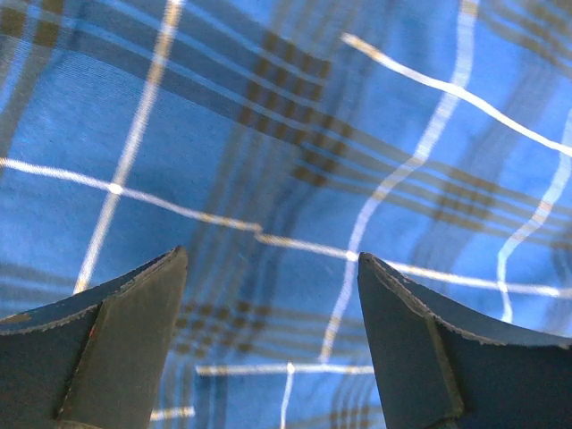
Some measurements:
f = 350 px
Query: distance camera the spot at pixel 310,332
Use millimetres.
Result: 232 millimetres
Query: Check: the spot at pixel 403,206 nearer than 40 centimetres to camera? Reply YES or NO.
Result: YES
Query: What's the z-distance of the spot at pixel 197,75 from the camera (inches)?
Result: 5.8 inches
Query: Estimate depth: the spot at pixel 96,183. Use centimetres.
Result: 15.2 centimetres
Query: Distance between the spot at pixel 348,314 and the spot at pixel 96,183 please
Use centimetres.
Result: 17.1 centimetres
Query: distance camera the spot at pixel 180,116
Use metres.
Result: 0.153 metres
